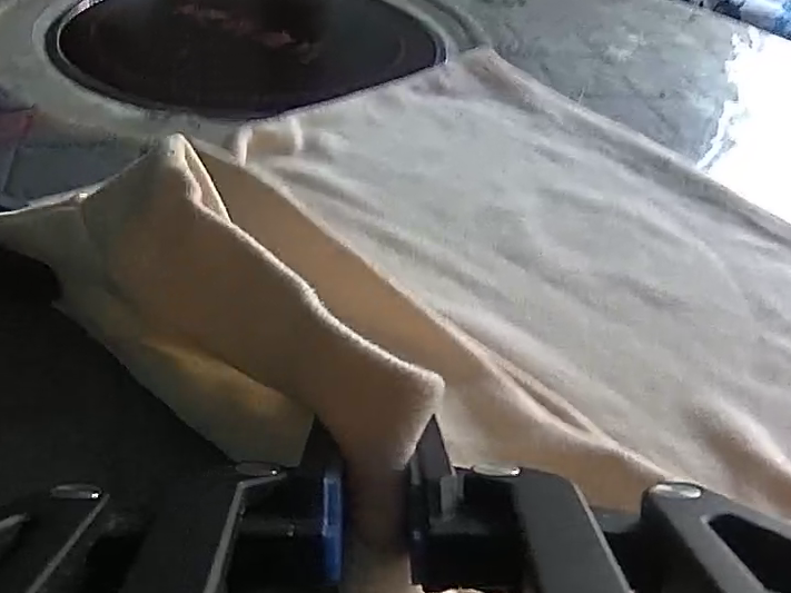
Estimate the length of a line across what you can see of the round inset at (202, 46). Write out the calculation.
Physical size ≈ 23.7 cm
Endpoints: (47, 46), (446, 46)
Size in the image = 446 − 47 = 399 px
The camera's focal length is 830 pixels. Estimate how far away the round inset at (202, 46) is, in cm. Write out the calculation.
Depth = focal length × physical size / size in the image = 830 × 23.7 / 399 = 49.3 cm
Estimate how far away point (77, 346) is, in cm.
24.4
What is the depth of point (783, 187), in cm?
39.7
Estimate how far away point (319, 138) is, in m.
0.36
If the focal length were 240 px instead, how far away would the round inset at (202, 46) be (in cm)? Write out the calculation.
Depth = focal length × physical size / size in the image = 240 × 23.7 / 399 = 14.3 cm
